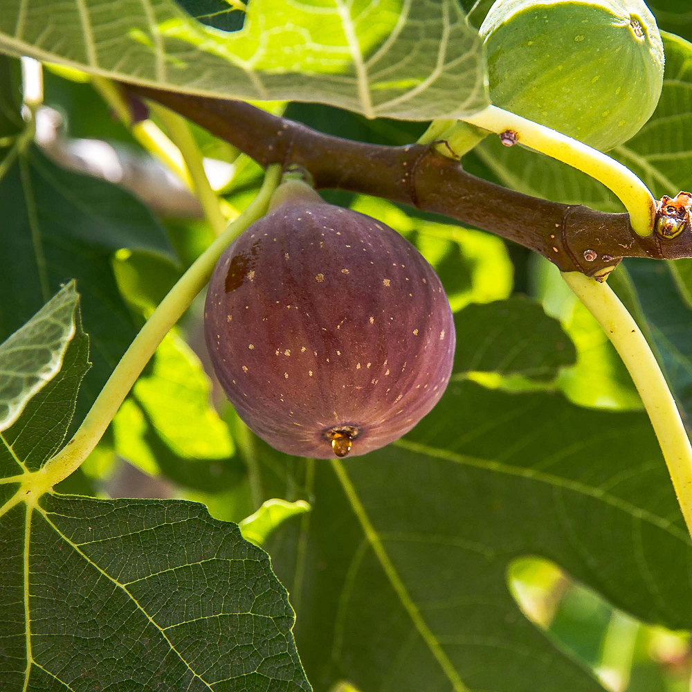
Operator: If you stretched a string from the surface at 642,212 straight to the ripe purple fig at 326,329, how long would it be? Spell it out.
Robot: six centimetres
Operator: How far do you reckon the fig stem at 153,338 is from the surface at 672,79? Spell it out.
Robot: thirteen centimetres
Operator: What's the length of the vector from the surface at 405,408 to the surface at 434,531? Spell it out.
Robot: eleven centimetres
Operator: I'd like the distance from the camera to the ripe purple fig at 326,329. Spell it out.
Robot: twenty-three centimetres
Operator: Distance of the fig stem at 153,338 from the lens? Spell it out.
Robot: twenty-four centimetres
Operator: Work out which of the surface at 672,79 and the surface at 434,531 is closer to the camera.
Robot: the surface at 672,79
